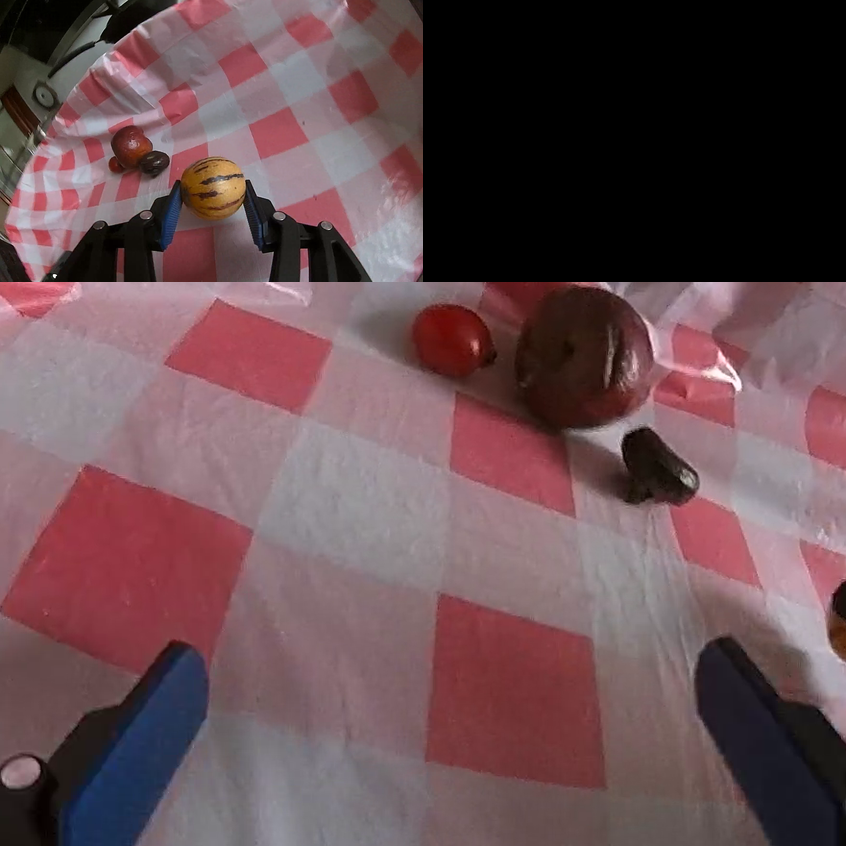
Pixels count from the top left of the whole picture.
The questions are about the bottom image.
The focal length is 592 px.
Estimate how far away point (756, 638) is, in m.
0.230
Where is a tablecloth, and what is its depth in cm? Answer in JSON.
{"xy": [167, 327], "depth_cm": 20.7}
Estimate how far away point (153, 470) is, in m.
0.161
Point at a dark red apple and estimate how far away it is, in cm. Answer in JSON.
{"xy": [583, 370], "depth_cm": 24.1}
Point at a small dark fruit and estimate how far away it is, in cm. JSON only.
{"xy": [656, 471], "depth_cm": 24.7}
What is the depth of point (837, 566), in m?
0.312
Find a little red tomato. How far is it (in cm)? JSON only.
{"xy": [449, 337], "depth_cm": 25.2}
